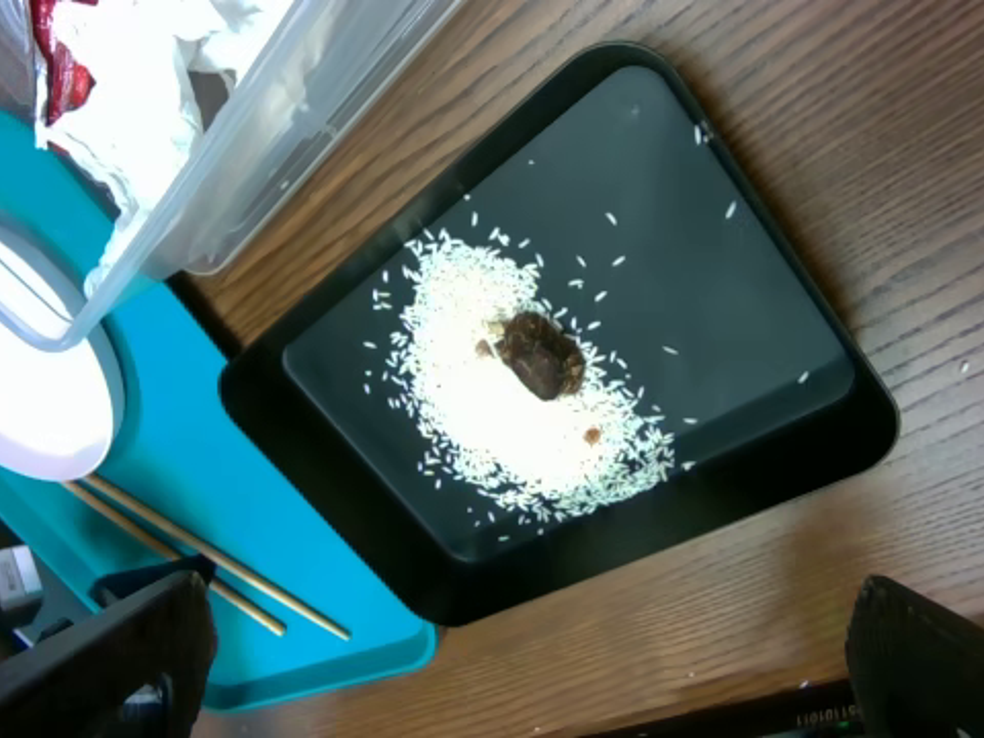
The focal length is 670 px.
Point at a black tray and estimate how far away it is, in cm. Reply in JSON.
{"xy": [607, 146], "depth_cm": 26.4}
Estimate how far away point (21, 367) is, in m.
0.42
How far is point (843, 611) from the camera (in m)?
0.34
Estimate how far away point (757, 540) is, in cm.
33.3
